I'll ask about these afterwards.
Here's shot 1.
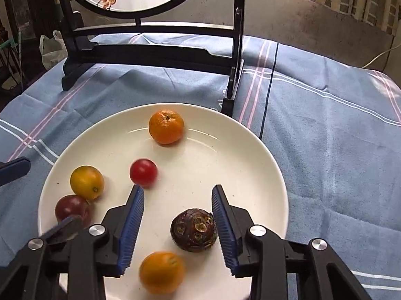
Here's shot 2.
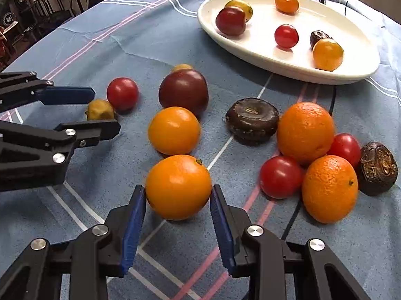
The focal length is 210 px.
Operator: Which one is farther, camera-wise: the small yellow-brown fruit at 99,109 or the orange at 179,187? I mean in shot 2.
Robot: The small yellow-brown fruit
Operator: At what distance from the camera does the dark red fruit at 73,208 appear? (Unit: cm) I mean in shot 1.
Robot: 17.5 cm
